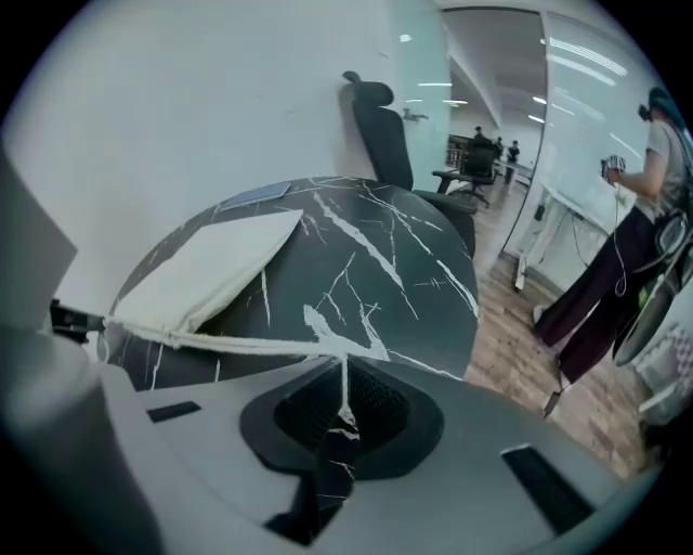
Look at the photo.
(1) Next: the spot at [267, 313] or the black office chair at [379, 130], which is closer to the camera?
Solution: spot at [267, 313]
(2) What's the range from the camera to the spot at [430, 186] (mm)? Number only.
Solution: 1293
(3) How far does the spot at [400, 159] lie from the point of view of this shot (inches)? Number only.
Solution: 30.0
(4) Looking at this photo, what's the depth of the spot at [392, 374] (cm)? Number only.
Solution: 7.4
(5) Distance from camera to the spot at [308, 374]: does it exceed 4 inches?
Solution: nope
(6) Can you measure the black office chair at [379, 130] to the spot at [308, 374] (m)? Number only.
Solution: 0.902
